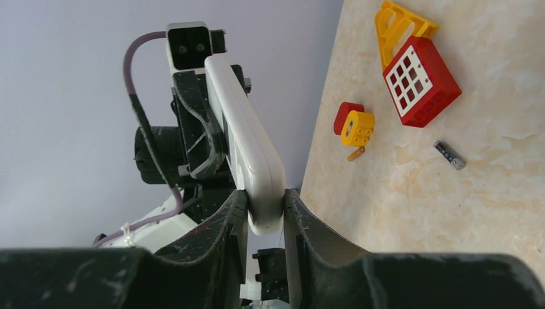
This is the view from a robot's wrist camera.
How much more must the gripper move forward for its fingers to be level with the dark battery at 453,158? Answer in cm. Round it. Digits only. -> 11
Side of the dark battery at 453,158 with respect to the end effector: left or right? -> right
